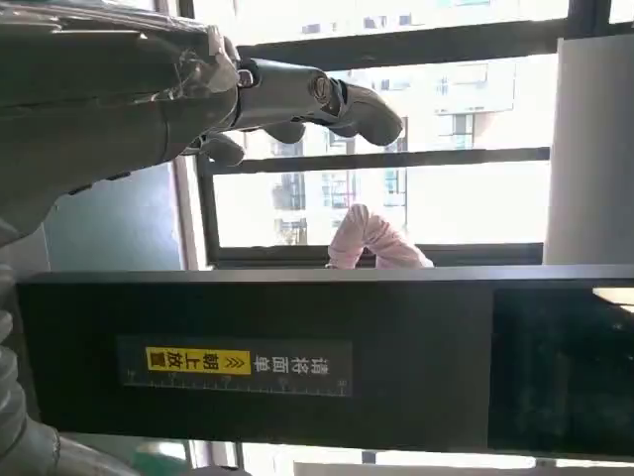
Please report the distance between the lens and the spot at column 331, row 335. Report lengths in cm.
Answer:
Roughly 30.8 centimetres.
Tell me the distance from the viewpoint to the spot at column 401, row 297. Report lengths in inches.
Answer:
Somewhere near 11.6 inches.
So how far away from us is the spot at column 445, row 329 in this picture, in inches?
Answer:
It's 11.5 inches away.
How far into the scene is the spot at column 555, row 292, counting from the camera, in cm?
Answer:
About 27.9 centimetres from the camera.
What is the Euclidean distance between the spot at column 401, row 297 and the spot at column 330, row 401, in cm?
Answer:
About 9.4 centimetres, straight-line.
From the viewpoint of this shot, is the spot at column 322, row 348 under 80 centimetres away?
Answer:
Yes
